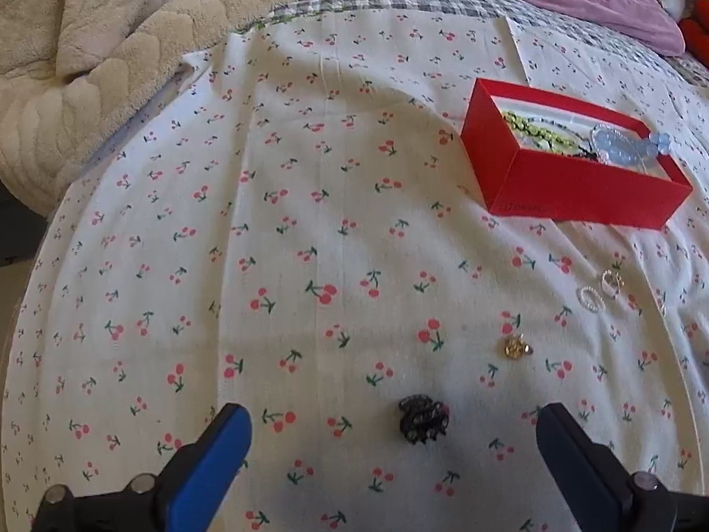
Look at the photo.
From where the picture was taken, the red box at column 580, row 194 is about 8.3 inches away.
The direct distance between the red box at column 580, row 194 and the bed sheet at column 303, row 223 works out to 7.4 inches.
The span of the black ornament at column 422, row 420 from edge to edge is 1.0 inches.
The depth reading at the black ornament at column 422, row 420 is 6.5 inches.
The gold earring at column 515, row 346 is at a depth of 7.5 inches.
